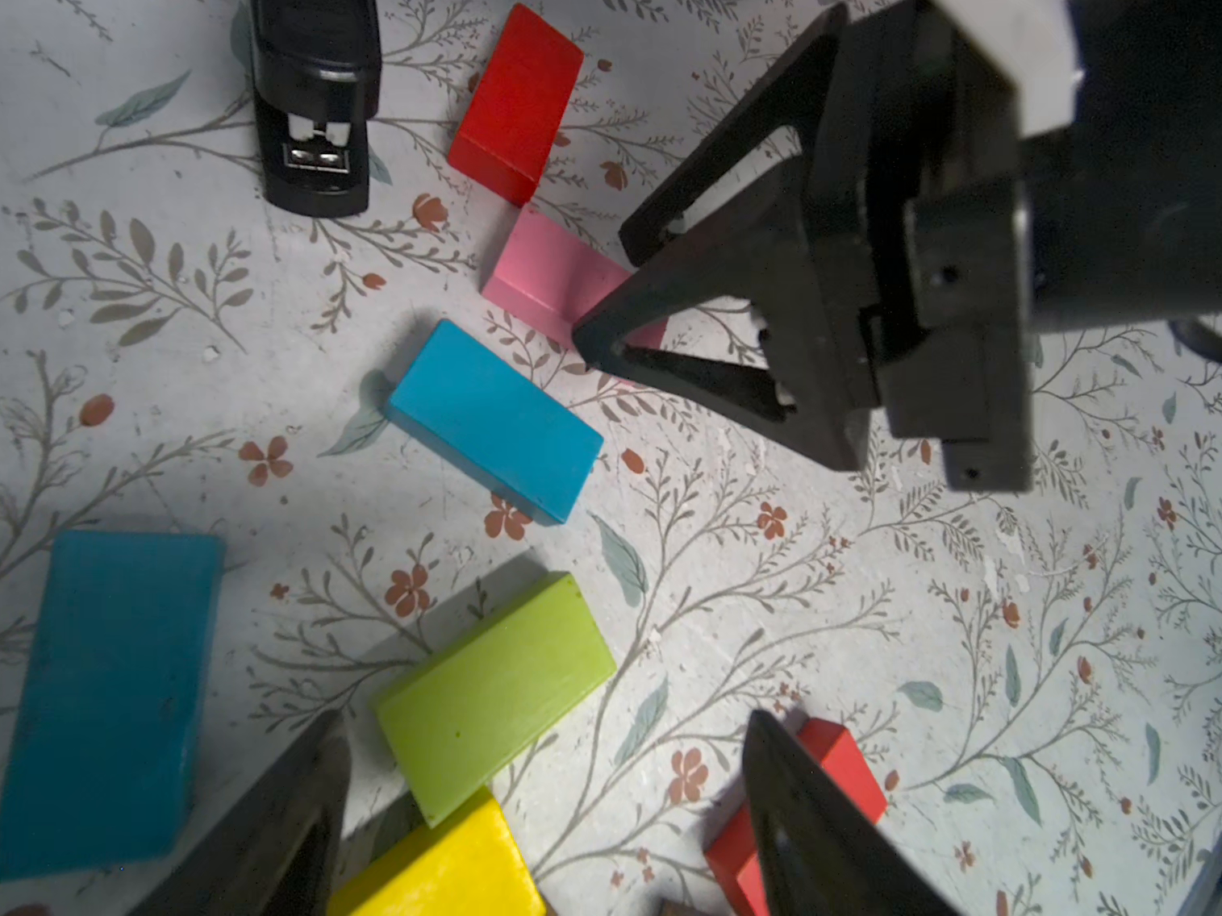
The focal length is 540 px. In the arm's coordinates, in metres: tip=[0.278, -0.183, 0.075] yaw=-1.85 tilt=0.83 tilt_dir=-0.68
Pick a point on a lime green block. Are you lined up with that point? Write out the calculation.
Lime green block: at (496, 686)
Going straight down, the gripper lands at: (470, 696)
Error right in the picture ≈ 0.007 m
Error up in the picture ≈ 0.002 m
Picture right, in the arm's axes = (cos(yaw), sin(yaw)) = (cos(-1.85), sin(-1.85)) = (-0.276, -0.961)
Picture up, in the arm's axes = (-sin(yaw), cos(yaw)) = (0.961, -0.276)
Move = error right * picture right + error up * picture up = 0.007 * (-0.276, -0.961) + 0.002 * (0.961, -0.276) = (0.000, -0.007) m
New position = tip + move = (0.278, -0.183) + (0.000, -0.007) = (0.278, -0.190) m
Distance to move = sqrt(0.000^2 + (-0.007)^2) = 0.007 m
Lined up (within 0.02 m)? 0.007 < 0.02, so yes
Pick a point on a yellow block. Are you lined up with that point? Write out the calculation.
Yellow block: at (440, 867)
Going straight down, the gripper lands at: (470, 696)
Error right in the picture ≈ -0.006 m
Error up in the picture ≈ -0.034 m
Picture right, in the arm's axes = (cos(yaw), sin(yaw)) = (cos(-1.85), sin(-1.85)) = (-0.276, -0.961)
Picture up, in the arm's axes = (-sin(yaw), cos(yaw)) = (0.961, -0.276)
Move = error right * picture right + error up * picture up = -0.006 * (-0.276, -0.961) + (-0.034) * (0.961, -0.276) = (-0.031, 0.015) m
New position = tip + move = (0.278, -0.183) + (-0.031, 0.015) = (0.247, -0.168) m
Distance to move = sqrt((-0.031)^2 + 0.015^2) = 0.034 m
Lined up (within 0.02 m)? 0.034 >= 0.02, so no
